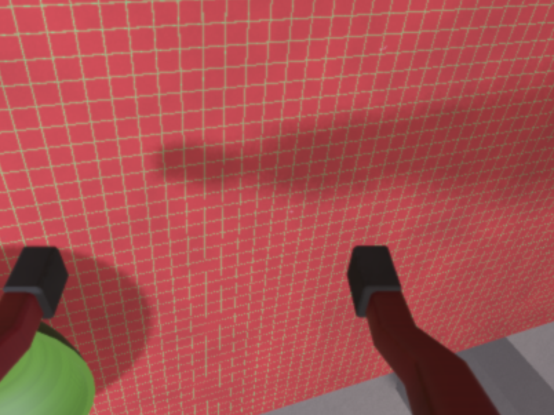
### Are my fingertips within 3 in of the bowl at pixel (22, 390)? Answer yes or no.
no

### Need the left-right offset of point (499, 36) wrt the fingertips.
right by 5.2 in

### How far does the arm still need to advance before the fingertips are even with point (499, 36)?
approximately 4.3 in

